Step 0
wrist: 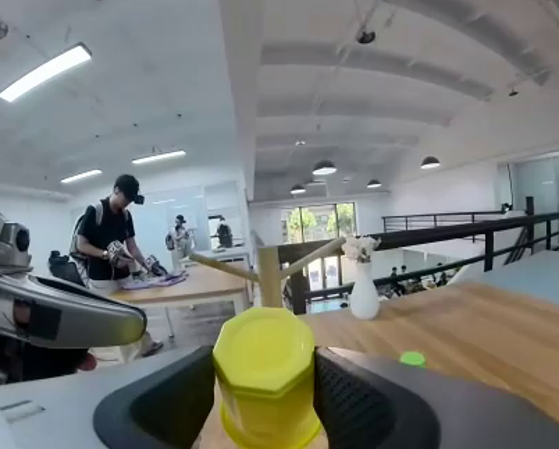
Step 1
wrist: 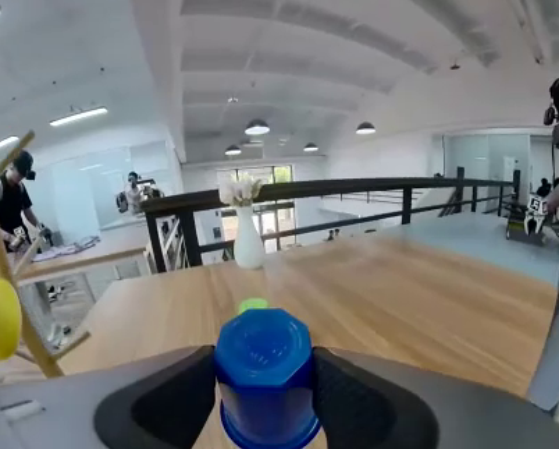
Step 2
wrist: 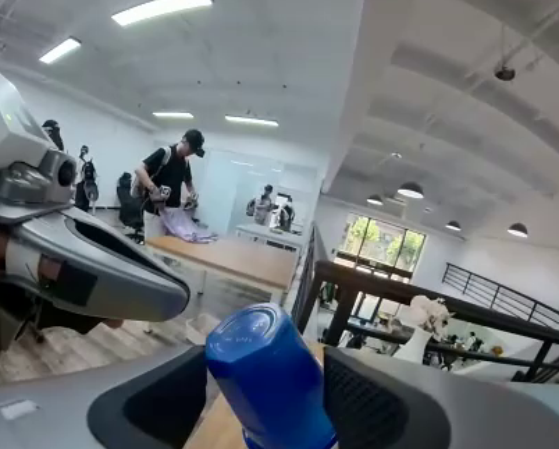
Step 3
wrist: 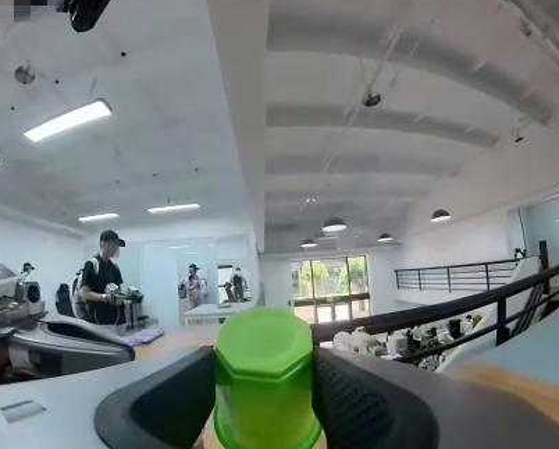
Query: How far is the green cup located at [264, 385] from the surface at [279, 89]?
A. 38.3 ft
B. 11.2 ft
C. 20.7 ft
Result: B
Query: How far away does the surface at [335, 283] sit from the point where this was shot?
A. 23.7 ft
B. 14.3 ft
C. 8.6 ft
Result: A
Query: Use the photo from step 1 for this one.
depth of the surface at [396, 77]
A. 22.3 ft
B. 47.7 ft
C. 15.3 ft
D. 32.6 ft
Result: C
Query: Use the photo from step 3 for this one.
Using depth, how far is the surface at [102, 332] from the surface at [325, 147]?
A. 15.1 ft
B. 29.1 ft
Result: A
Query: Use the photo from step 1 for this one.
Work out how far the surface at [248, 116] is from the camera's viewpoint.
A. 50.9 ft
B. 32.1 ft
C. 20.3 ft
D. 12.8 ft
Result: C
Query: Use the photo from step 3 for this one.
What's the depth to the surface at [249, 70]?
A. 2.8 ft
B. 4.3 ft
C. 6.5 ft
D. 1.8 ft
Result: A
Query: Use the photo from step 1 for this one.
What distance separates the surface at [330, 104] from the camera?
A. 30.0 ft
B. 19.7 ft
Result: B
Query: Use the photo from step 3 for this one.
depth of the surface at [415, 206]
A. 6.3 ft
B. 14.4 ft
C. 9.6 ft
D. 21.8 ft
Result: D
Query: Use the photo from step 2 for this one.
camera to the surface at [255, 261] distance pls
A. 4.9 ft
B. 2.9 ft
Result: A
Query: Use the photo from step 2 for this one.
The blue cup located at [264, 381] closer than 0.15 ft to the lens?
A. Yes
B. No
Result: B
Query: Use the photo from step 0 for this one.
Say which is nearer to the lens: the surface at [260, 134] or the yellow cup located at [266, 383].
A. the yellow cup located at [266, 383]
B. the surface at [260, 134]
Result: A
